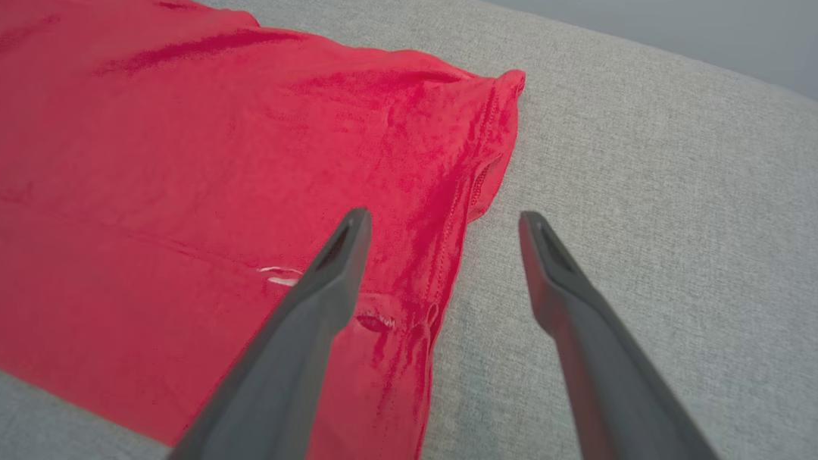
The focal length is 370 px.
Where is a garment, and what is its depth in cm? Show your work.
Location: (173, 141)
Opposite edges: (122, 425), (248, 13)
Size in pixels = √((248 − 122)² + (425 − 13)²) = 431 px
Actual size ≈ 24.7 cm
Depth = focal length × actual size / size in pixels = 370 × 24.7 / 431 = 21.2 cm
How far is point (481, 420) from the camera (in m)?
0.164
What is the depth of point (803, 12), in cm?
37.3
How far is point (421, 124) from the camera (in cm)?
22.9
